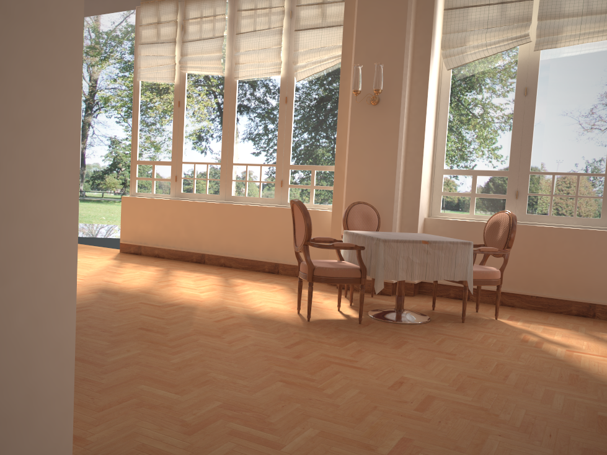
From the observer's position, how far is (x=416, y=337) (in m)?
3.90

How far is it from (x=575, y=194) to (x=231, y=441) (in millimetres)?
4310

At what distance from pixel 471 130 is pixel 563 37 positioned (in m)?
1.14

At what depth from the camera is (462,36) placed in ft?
17.7

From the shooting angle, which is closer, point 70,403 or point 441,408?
point 70,403

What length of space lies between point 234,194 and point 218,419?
489cm

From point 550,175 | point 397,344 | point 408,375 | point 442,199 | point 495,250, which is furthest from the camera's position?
point 442,199

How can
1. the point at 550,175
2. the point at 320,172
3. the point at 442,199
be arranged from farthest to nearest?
the point at 320,172, the point at 442,199, the point at 550,175

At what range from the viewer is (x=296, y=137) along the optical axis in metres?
6.57

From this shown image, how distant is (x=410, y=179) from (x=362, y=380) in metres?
3.03

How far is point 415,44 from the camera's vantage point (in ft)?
18.0

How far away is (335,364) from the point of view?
317 centimetres

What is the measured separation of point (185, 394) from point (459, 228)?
372 centimetres

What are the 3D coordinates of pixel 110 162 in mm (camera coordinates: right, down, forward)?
(-4648, -1570, 13212)

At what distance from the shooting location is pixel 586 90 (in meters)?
5.10

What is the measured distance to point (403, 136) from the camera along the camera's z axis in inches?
215

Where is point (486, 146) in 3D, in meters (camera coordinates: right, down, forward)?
(1.83, -0.81, 5.54)

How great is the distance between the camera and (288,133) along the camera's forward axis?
6602 millimetres

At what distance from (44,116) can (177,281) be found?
409 cm

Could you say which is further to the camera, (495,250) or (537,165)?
(537,165)

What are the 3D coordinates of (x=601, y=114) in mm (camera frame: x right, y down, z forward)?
(2715, -1026, 5049)

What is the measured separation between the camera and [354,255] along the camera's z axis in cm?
453
